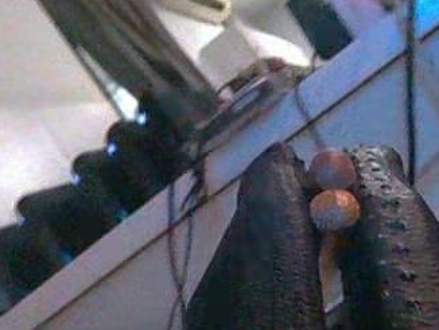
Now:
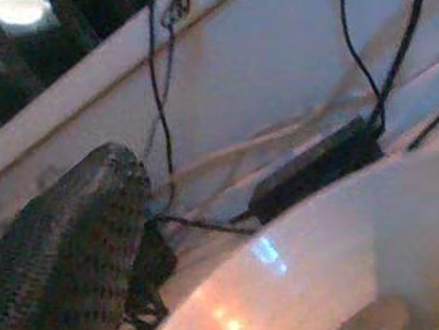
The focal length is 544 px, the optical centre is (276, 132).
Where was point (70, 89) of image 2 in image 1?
[92, 261]
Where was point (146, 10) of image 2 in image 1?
[165, 189]
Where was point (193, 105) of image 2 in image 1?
hidden
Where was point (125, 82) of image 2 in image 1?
[144, 254]
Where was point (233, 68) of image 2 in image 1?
hidden
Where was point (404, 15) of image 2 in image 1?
hidden
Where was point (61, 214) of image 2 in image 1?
on the gripper
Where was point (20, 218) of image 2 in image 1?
on the gripper
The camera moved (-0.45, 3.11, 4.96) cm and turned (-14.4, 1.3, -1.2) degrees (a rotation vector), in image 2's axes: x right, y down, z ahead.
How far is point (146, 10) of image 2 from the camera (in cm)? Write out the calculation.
In image 1: (165, 189)
Lens distortion: small
With the camera's turn undone = (165, 189) rotated by (14.4, -1.3, 1.2) degrees = (152, 49)
Shift in y = 49 - 10 = 39 px
Pixels from centre = 49 - 132 = -83 px
Depth = (focal length × move down - pixels from centre × move ahead) / shift = (544 × 3.11 - (-83) × 4.96) / 39 = (1691.84 - (-411.68)) / 39 = 2103.52 / 39 = 53.9 cm
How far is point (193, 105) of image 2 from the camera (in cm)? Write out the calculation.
In image 1: hidden, so can't triangulate
Depth ≈ 55.1 cm
